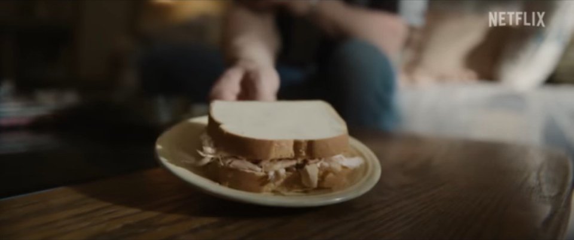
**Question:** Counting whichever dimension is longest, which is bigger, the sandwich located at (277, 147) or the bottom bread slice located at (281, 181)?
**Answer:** sandwich

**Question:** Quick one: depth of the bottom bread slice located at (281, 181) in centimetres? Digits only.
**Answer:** 65.7

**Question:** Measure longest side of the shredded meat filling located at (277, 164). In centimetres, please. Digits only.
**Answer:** 14.6

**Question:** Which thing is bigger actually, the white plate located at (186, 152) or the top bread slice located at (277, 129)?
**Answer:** white plate

